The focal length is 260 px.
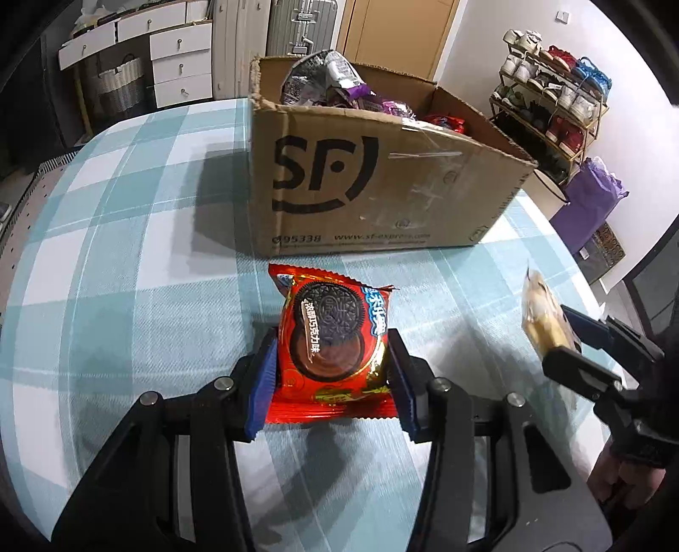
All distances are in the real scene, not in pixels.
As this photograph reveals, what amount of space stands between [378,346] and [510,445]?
70 millimetres

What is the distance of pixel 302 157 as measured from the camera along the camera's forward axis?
0.117m

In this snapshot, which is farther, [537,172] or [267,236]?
[537,172]

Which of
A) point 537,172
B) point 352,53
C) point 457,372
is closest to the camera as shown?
point 457,372

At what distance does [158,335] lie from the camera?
0.436 feet

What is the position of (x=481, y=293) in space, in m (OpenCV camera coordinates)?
(0.126, 0.023, 0.195)

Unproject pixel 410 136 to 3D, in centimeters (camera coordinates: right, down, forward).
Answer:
(3.9, -6.5, 11.6)

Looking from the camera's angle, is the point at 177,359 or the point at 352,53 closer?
the point at 177,359

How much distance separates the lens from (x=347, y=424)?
0.412 ft

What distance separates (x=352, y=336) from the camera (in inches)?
4.22

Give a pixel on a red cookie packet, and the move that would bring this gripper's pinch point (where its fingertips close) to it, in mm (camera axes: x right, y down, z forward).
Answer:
[333, 339], offset (1, -4, -25)

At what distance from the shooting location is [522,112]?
99.6 centimetres

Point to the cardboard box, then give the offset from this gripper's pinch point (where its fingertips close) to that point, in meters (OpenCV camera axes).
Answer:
(374, 187), offset (0.023, -0.079, 0.010)

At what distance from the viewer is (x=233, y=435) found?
61mm

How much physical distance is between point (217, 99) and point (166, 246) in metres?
1.489

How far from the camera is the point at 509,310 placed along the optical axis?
190mm

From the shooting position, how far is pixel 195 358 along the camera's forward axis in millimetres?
131

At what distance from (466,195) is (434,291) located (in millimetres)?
76

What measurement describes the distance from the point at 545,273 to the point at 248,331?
312 millimetres
